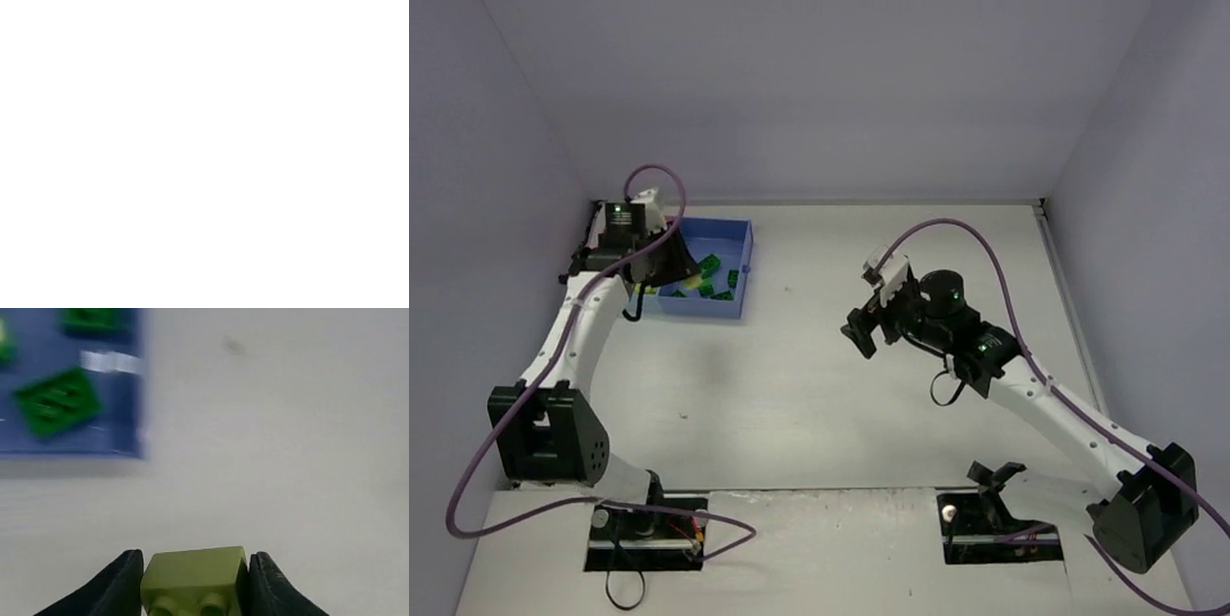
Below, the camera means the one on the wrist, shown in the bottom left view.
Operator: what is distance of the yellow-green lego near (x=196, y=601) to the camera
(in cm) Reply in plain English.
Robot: Maybe 12.5 centimetres.
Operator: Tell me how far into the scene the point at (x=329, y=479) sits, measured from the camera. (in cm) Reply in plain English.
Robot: I'd say 40.5 centimetres.
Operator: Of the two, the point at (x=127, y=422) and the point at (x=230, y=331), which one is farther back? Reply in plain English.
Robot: The point at (x=230, y=331) is further.
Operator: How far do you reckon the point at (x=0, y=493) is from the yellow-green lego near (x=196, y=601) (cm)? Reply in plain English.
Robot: Straight line: 21.7 centimetres.
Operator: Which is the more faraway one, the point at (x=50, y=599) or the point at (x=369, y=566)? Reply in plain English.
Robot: My answer is the point at (x=369, y=566).
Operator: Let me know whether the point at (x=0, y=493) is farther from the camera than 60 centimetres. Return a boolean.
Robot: false
